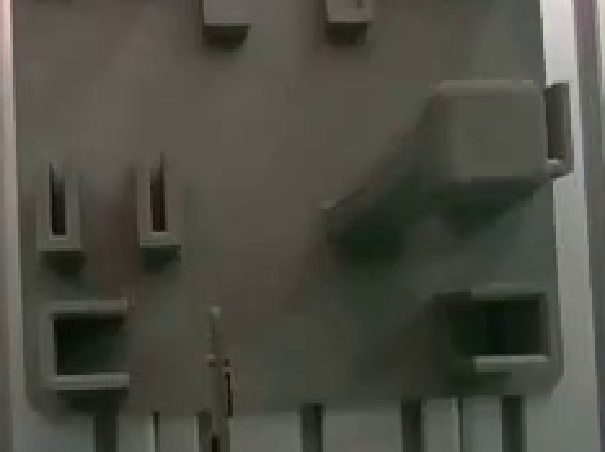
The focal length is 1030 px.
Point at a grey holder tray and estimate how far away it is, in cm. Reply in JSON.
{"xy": [288, 114], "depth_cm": 39.4}
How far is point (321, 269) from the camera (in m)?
0.393
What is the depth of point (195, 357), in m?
0.387
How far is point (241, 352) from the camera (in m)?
0.388
